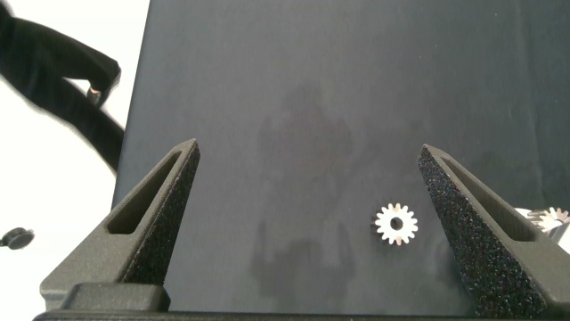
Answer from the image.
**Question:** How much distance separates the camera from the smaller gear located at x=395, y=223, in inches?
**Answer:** I'd estimate 15.2 inches.

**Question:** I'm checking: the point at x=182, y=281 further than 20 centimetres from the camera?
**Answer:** yes

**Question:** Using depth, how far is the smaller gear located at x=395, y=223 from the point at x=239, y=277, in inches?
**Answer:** Approximately 8.7 inches.

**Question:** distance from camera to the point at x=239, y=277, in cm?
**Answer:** About 38.2 centimetres.

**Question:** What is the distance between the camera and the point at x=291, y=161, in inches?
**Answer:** 16.5 inches.

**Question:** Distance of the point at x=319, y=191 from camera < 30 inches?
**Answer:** yes

